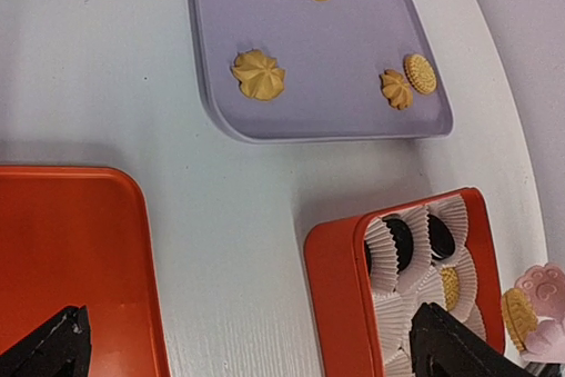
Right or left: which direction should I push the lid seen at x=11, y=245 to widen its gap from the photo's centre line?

left

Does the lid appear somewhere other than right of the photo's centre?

yes

